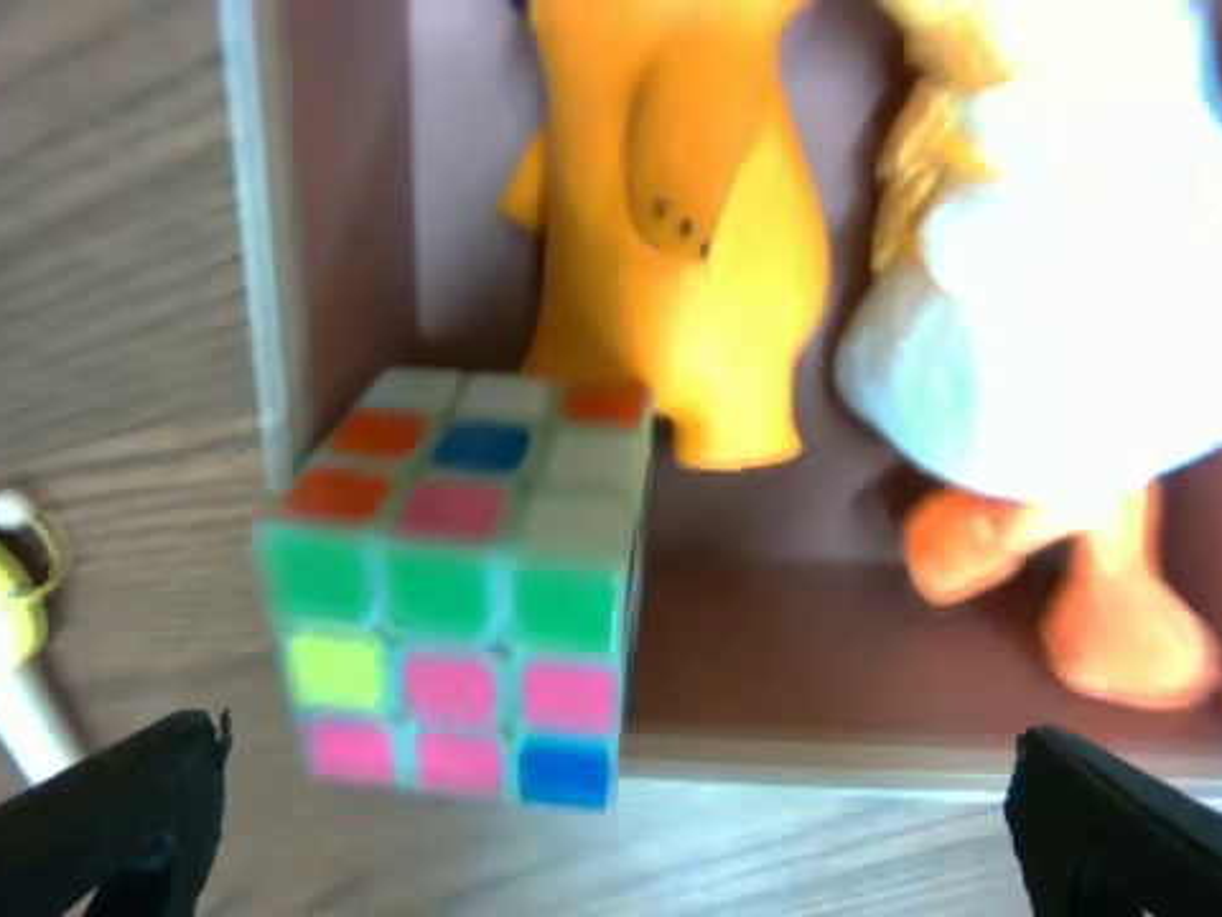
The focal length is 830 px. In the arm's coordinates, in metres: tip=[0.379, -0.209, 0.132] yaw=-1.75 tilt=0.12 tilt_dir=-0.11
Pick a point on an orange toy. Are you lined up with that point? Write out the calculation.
Orange toy: at (660, 189)
Going straight down, the gripper lands at: (617, 626)
Error right in the picture ≈ 0.006 m
Error up in the picture ≈ 0.060 m
Picture right, in the arm's axes = (cos(yaw), sin(yaw)) = (cos(-1.75), sin(-1.75)) = (-0.178, -0.984)
Picture up, in the arm's axes = (-sin(yaw), cos(yaw)) = (0.984, -0.178)
Move = error right × picture right + error up × picture up = 0.006 × (-0.178, -0.984) + 0.060 × (0.984, -0.178) = (0.058, -0.017) m
New position = tip + move = (0.379, -0.209) + (0.058, -0.017) = (0.437, -0.226) m
Length of the move = √(0.058² + (-0.017)²) = 0.060 m
Lined up (within 0.02 m)? 0.060 ≥ 0.02, so no
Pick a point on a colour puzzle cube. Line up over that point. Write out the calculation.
Colour puzzle cube: at (446, 543)
Going straight down, the gripper lands at: (617, 626)
Error right in the picture ≈ -0.025 m
Error up in the picture ≈ 0.012 m
Picture right, in the arm's axes = (cos(yaw), sin(yaw)) = (cos(-1.75), sin(-1.75)) = (-0.178, -0.984)
Picture up, in the arm's axes = (-sin(yaw), cos(yaw)) = (0.984, -0.178)
Move = error right × picture right + error up × picture up = -0.025 × (-0.178, -0.984) + 0.012 × (0.984, -0.178) = (0.016, 0.022) m
New position = tip + move = (0.379, -0.209) + (0.016, 0.022) = (0.395, -0.187) m
Length of the move = √(0.016² + 0.022²) = 0.027 m
Lined up before moving (within 0.02 m)? 0.027 ≥ 0.02, so no
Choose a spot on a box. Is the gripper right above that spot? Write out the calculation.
Box: at (813, 686)
Going straight down, the gripper lands at: (617, 626)
Error right in the picture ≈ 0.044 m
Error up in the picture ≈ -0.047 m
Picture right, in the arm's axes = (cos(yaw), sin(yaw)) = (cos(-1.75), sin(-1.75)) = (-0.178, -0.984)
Picture up, in the arm's axes = (-sin(yaw), cos(yaw)) = (0.984, -0.178)
Move = error right × picture right + error up × picture up = 0.044 × (-0.178, -0.984) + (-0.047) × (0.984, -0.178) = (-0.054, -0.035) m
New position = tip + move = (0.379, -0.209) + (-0.054, -0.035) = (0.325, -0.244) m
Length of the move = √((-0.054)² + (-0.035)²) = 0.064 m
Lined up (within 0.02 m)? 0.064 ≥ 0.02, so no
